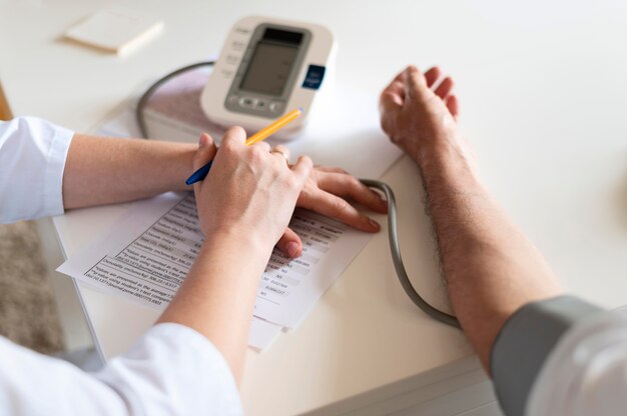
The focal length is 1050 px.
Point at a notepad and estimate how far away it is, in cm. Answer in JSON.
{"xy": [116, 30], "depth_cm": 121.6}
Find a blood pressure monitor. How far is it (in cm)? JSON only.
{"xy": [268, 73], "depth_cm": 108.0}
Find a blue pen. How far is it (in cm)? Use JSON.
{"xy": [249, 142], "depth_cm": 98.3}
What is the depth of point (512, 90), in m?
1.088
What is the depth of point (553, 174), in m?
0.977
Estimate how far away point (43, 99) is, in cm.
111.0
